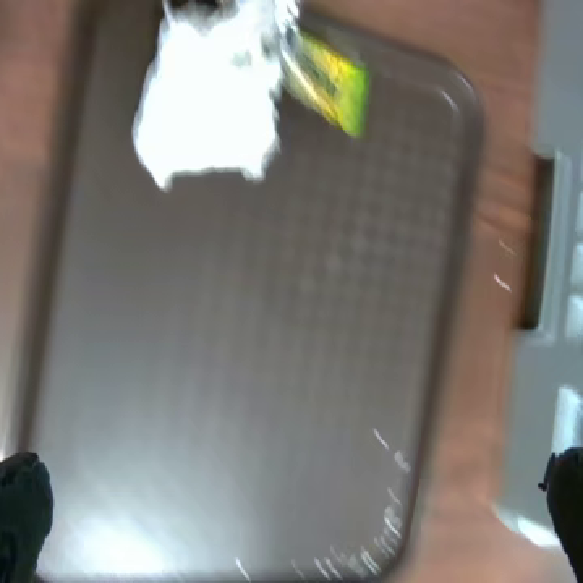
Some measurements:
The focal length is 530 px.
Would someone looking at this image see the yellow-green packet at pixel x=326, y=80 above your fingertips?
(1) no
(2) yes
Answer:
(2) yes
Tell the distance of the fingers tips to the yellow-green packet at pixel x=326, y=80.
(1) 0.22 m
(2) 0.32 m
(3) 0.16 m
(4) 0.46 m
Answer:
(2) 0.32 m
